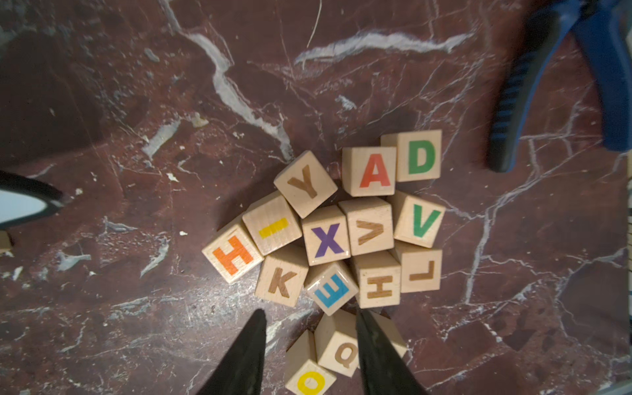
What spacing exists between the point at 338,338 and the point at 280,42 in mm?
202

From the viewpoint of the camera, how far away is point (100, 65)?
146 mm

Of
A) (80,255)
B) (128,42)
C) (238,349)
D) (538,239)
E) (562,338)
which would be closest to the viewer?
(238,349)

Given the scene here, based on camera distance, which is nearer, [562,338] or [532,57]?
[532,57]

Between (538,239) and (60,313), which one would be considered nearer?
(60,313)

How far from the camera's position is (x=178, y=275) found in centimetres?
17.7

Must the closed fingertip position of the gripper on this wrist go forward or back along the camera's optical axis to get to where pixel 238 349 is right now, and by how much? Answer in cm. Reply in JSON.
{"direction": "back", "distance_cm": 2.4}

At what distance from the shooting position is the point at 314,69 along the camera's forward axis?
0.158m

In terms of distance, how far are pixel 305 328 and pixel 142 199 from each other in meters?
0.163

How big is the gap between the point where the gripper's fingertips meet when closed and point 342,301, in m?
0.071

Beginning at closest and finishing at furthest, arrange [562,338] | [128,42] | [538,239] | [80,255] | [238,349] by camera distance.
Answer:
[238,349], [128,42], [80,255], [538,239], [562,338]

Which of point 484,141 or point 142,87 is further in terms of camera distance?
point 484,141

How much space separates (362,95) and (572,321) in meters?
0.294

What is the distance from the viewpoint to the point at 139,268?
6.82 inches

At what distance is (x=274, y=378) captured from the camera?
0.664 feet

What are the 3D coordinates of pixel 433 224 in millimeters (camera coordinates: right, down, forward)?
(85, 20, 154)

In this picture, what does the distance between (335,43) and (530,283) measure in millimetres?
262

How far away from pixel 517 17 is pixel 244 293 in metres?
0.287

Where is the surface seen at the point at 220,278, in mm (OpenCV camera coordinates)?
(-74, 64, 180)

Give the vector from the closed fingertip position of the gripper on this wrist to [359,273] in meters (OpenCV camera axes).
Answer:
(0.034, 0.002, 0.062)

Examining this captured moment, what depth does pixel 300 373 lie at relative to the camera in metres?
0.169

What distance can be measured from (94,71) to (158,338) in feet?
0.634

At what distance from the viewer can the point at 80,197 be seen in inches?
6.30

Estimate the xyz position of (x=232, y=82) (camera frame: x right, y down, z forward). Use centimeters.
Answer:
(-5.4, -7.2, 15.5)

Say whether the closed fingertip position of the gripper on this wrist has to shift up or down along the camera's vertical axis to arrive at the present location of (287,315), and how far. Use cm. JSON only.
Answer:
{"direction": "down", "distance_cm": 4.7}

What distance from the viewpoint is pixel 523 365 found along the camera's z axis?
8.87 inches

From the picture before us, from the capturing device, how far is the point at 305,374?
16.9cm
